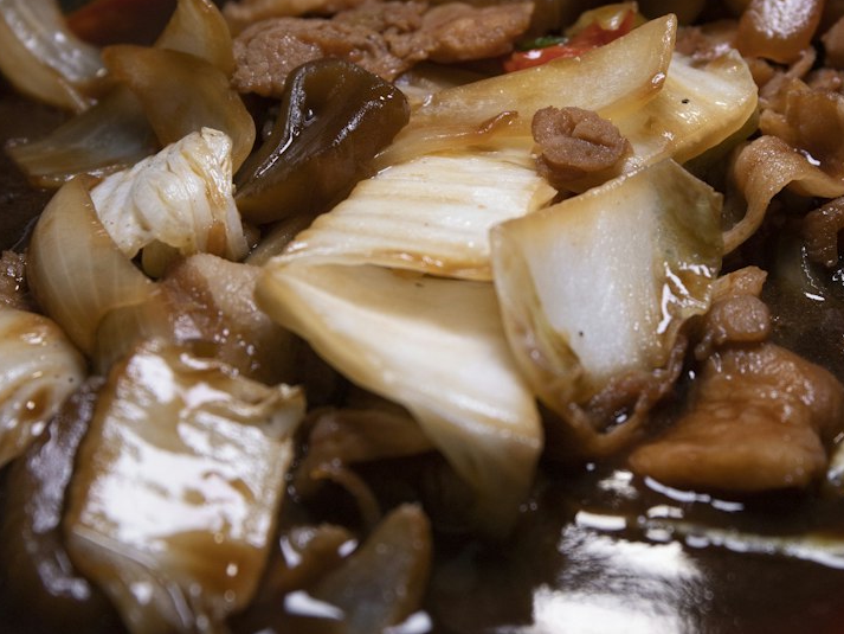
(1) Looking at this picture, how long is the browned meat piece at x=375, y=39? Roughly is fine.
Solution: Approx. 0.07 meters
